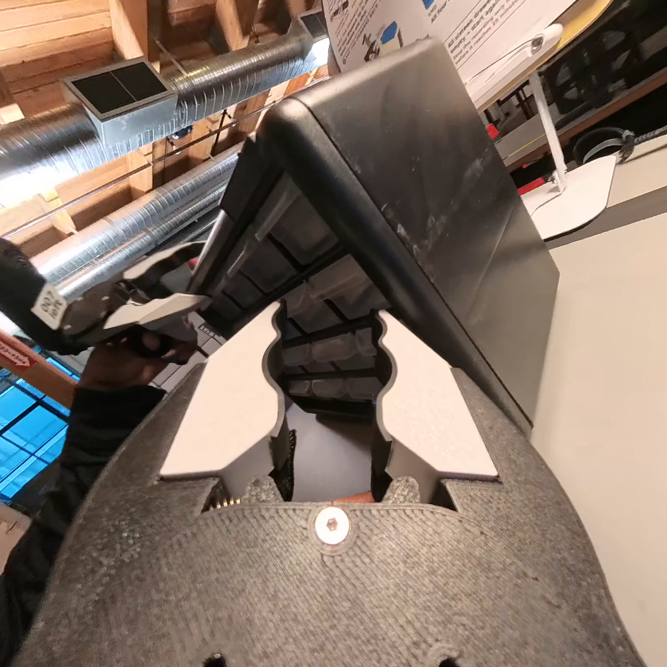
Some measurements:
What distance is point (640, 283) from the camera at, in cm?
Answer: 19.6 cm
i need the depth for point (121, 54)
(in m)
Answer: 2.659 m
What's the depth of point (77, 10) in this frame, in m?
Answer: 2.201 m
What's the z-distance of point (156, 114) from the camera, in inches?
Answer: 92.7 in
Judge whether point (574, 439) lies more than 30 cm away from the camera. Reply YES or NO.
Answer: NO
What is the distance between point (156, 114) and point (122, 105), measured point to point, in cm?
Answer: 28.2 cm
